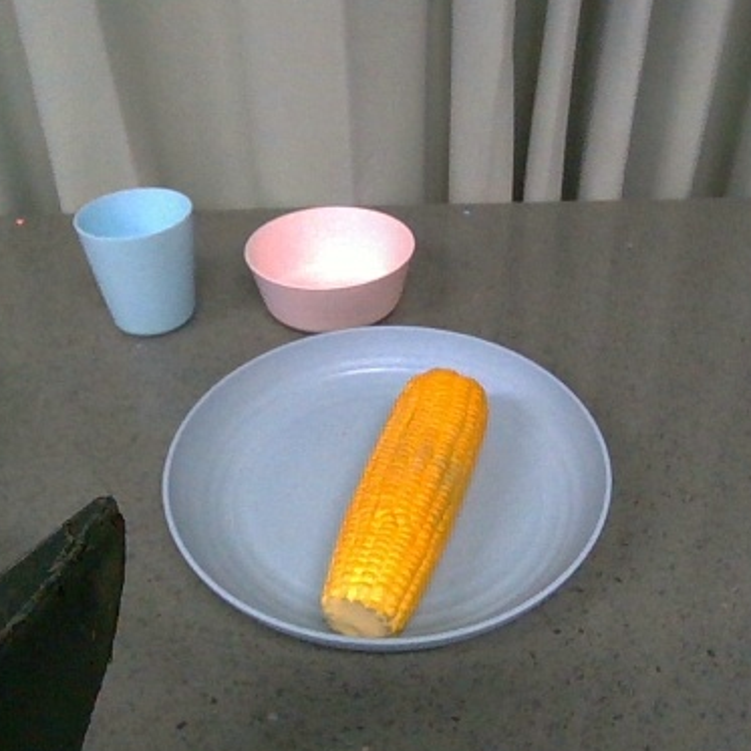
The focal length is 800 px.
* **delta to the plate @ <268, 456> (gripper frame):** left: 2.9 inches, then down: 8.1 inches, then forward: 10.6 inches
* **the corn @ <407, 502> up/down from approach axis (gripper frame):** down: 6.7 inches
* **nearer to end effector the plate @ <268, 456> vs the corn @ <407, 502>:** corn
